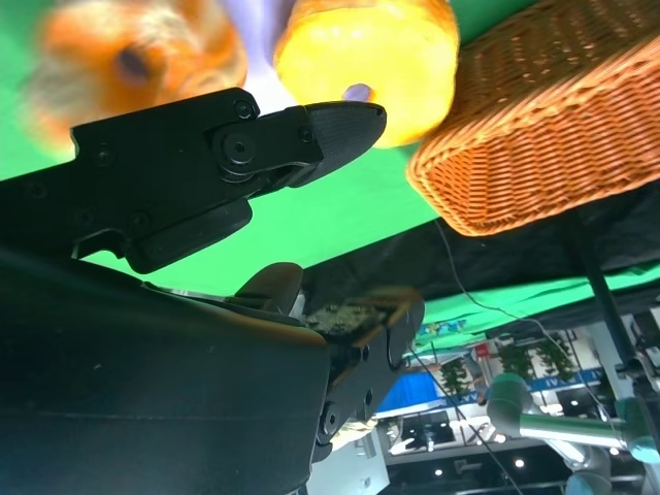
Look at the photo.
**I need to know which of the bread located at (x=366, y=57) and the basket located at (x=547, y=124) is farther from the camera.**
the basket

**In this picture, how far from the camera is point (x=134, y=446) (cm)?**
5.2 cm

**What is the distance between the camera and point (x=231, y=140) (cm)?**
8.2 cm

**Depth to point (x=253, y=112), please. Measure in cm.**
8.9 cm

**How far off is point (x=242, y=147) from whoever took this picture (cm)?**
8.4 cm

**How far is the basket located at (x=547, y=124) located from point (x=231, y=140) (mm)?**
338 mm

